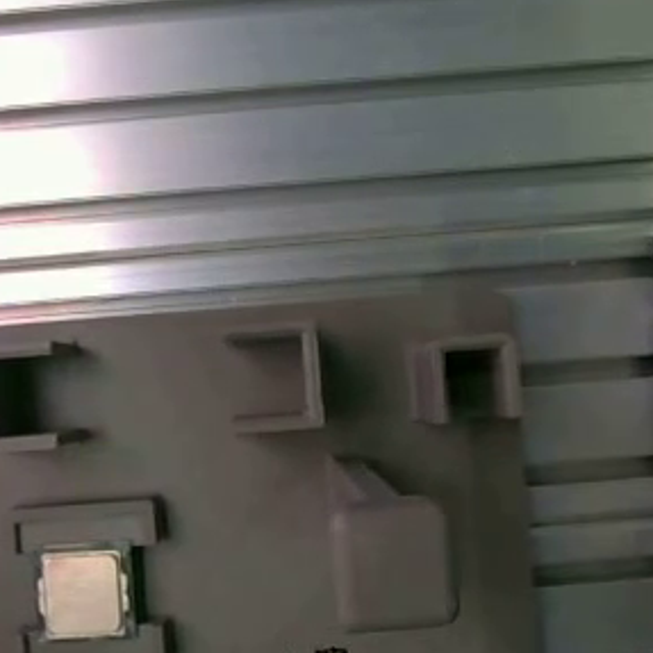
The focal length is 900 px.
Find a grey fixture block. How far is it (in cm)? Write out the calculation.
Location: (390, 538)
Opposite edges: (331, 547), (446, 536)
Span in pixels = sqrt((446 - 331)^2 + (547 - 536)^2) = 116 px
Physical span: about 2.7 cm
Distance = focal length * physical span / span in pixels = 900 * 2.7 / 116 = 20.9 cm
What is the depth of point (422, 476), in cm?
35.3
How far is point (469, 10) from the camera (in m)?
0.365
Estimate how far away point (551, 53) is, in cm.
36.4
